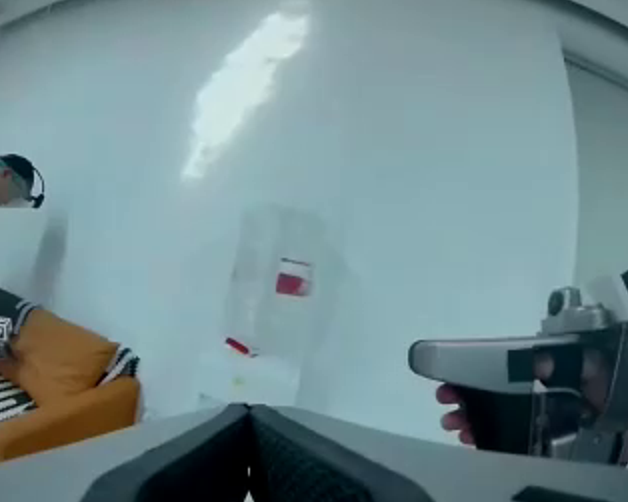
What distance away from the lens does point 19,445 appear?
484 mm

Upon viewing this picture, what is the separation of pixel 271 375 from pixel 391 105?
110.1 cm

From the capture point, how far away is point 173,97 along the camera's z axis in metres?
1.24

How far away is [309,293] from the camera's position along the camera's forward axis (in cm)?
91.8

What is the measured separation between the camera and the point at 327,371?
1.08 meters

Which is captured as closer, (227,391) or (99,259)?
(227,391)

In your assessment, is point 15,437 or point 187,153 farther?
point 187,153

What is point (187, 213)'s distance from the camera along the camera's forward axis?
1175 millimetres

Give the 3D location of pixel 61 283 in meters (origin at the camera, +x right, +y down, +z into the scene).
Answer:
(-1.268, 0.165, 1.180)

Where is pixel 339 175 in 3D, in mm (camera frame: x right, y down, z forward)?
(101, -292, 1159)

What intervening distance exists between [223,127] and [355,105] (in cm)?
56.3

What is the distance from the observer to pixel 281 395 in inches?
30.65

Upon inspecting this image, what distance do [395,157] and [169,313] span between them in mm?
1106

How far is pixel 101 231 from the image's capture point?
1.19 metres

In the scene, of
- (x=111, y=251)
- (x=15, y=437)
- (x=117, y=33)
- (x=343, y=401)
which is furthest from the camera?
(x=117, y=33)

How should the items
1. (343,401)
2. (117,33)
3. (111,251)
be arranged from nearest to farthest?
(343,401)
(111,251)
(117,33)

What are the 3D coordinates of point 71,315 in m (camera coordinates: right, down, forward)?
(-1.184, 0.325, 1.160)

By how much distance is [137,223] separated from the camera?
1.19m

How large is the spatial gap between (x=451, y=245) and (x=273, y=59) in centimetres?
108.6

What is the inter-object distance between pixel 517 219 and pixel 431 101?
56.9 cm

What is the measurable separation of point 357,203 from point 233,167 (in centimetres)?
52.0

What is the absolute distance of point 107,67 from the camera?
4.263 feet

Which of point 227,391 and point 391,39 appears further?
point 391,39
